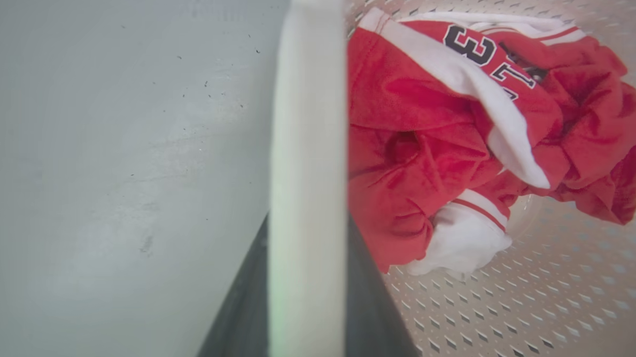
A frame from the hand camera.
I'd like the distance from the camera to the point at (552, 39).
It's about 17.7 centimeters away.
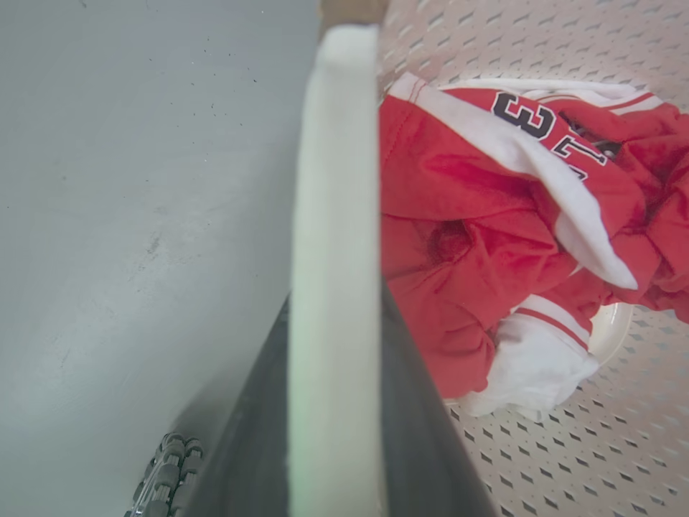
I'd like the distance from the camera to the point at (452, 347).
It's about 16.7 centimeters away.
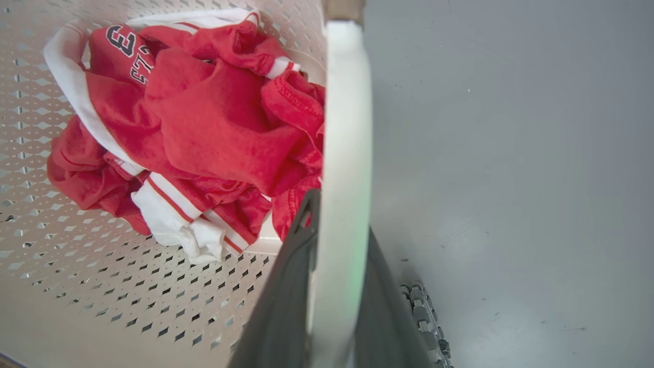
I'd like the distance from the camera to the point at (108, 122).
It's about 15.3 centimeters away.
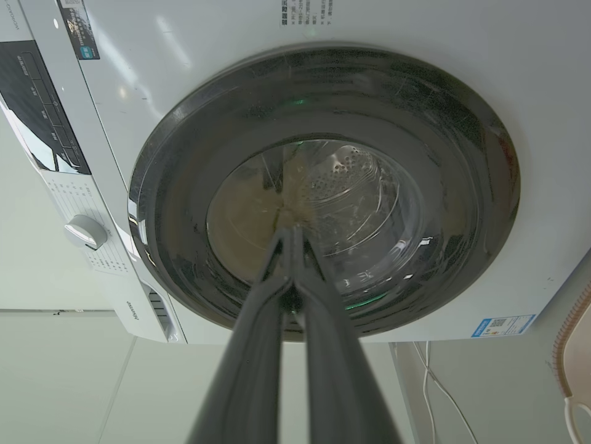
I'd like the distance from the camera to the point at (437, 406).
It's about 110.3 centimeters away.
